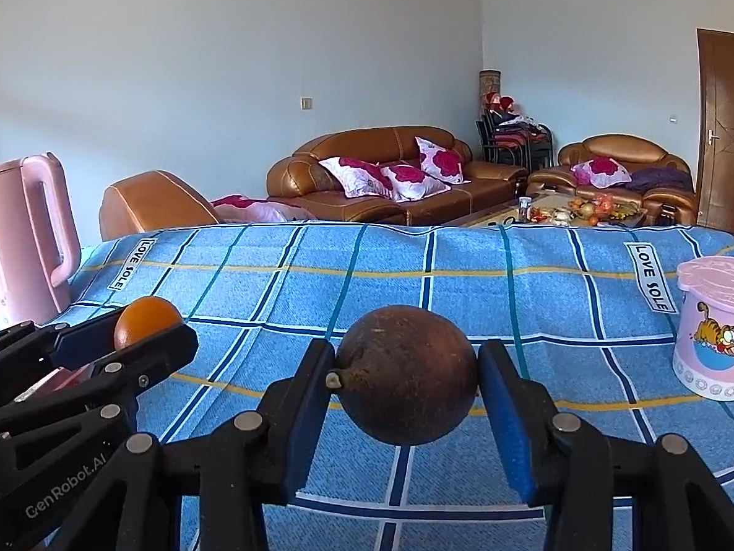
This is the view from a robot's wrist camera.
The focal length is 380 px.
- Shove the brownish-purple round fruit at pixel <404, 380> toward the brown round fruit at pixel <146, 316>: does it go left or right in this picture? Format: JSON
- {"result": "left"}
- From the camera's view, can you rule out the brown round fruit at pixel <146, 316> being to the left of the brownish-purple round fruit at pixel <404, 380>? Format: JSON
- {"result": "no"}
